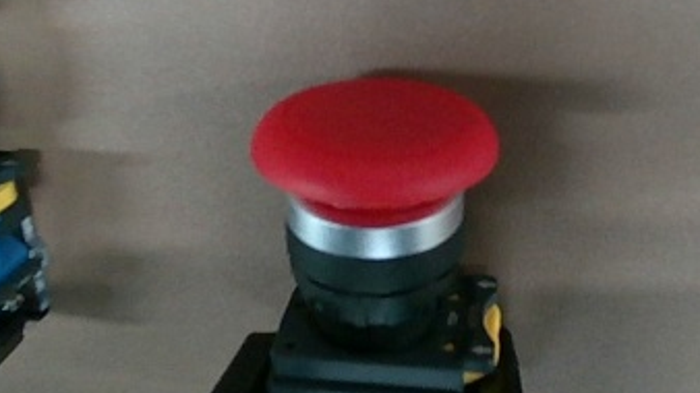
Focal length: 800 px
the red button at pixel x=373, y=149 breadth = 3.9 centimetres
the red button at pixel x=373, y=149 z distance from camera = 12.5 centimetres
